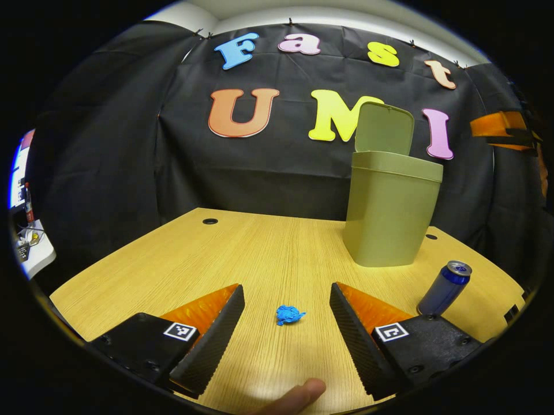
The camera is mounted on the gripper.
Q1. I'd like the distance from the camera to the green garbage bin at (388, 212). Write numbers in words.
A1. Three hundred eight millimetres

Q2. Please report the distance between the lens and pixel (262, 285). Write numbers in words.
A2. Two hundred ninety-four millimetres

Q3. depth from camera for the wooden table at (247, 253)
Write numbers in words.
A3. Three hundred ninety-seven millimetres

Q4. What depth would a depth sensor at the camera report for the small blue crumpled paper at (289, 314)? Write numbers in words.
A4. Two hundred five millimetres

